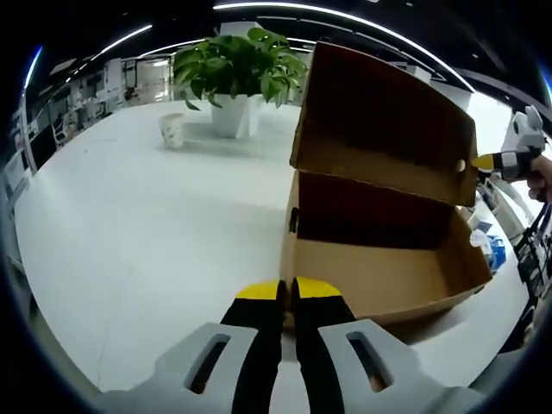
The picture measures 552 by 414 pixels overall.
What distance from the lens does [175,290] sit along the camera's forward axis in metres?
0.162

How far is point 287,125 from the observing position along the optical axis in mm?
617

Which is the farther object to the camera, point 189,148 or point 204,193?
point 189,148

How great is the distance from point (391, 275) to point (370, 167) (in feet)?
0.492

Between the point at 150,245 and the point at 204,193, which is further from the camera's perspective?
the point at 204,193

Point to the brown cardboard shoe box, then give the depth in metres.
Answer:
(388, 276), 0.200 metres

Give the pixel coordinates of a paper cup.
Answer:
(172, 129)

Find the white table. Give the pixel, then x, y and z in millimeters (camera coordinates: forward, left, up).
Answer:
[138,233], at (205, 216, -50)

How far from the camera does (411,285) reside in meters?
0.189

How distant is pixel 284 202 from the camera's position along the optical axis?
0.990ft

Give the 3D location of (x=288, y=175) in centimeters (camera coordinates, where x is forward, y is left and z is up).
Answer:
(36.6, -1.0, 4.8)

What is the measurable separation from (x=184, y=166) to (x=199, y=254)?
0.227 m

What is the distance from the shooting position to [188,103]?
436mm

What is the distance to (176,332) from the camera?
0.126 meters

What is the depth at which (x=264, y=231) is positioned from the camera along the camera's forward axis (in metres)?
0.250

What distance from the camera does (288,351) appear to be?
0.437ft

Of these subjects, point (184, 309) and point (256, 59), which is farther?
point (256, 59)

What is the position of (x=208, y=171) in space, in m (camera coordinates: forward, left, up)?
(0.344, 0.152, 0.057)

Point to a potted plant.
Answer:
(237, 73)

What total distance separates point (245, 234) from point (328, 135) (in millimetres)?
167

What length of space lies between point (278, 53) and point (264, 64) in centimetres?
6.8
